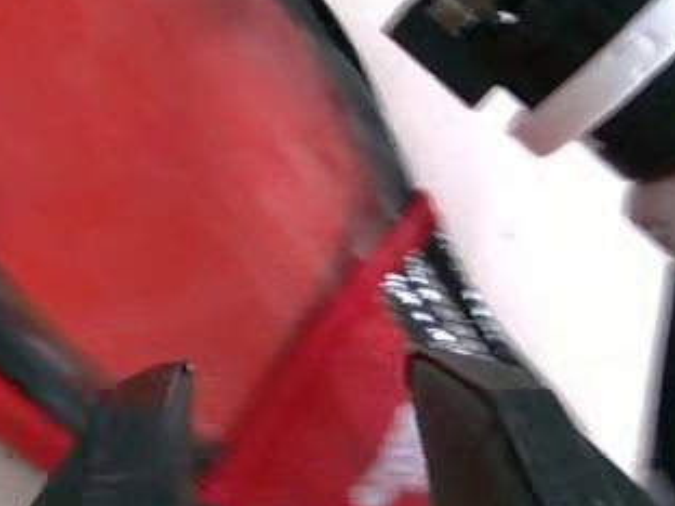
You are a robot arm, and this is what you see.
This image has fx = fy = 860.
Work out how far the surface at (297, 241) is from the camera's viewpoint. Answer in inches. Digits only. 9.0
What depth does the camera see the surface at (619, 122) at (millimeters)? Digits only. 177
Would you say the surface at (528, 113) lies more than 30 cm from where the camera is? No.
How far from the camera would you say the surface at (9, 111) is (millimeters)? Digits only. 170
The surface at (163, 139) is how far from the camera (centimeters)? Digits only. 20.4
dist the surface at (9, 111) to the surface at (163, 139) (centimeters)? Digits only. 4.3
